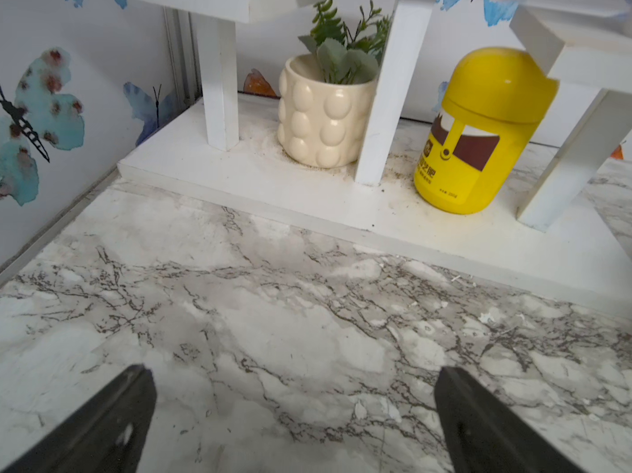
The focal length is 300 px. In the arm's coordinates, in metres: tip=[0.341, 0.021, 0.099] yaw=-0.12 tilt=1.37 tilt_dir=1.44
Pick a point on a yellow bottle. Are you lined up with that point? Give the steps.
Yellow bottle: pixel (474, 131)
Going straight down, the gripper lands at: (277, 466)
Offset right in the picture ≈ 0.137 m
Offset up in the picture ≈ 0.173 m
Picture right, in the arm's axes = (cos(yaw), sin(yaw)) = (cos(-0.12), sin(-0.12)) = (0.993, -0.120)
Picture up, in the arm's axes = (-sin(yaw), cos(yaw)) = (0.120, 0.993)
Move = offset right * picture right + offset up * picture up = 0.137 * (0.993, -0.120) + 0.173 * (0.120, 0.993) = (0.157, 0.155) m
Goal = tip + move = (0.341, 0.021) + (0.157, 0.155) = (0.498, 0.176) m
Distance to move = sqrt(0.157^2 + 0.155^2) = 0.221 m
Lined up (within 0.02 m)? 0.221 >= 0.02, so no
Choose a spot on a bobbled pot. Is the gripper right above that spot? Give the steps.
Bobbled pot: pixel (324, 118)
Going straight down, the gripper lands at: (277, 466)
Offset right in the picture ≈ 0.029 m
Offset up in the picture ≈ 0.221 m
Picture right, in the arm's axes = (cos(yaw), sin(yaw)) = (cos(-0.12), sin(-0.12)) = (0.993, -0.120)
Picture up, in the arm's axes = (-sin(yaw), cos(yaw)) = (0.120, 0.993)
Move = offset right * picture right + offset up * picture up = 0.029 * (0.993, -0.120) + 0.221 * (0.120, 0.993) = (0.055, 0.216) m
Goal = tip + move = (0.341, 0.021) + (0.055, 0.216) = (0.396, 0.237) m
Distance to move = sqrt(0.055^2 + 0.216^2) = 0.223 m
Lined up (within 0.02 m)? 0.223 >= 0.02, so no
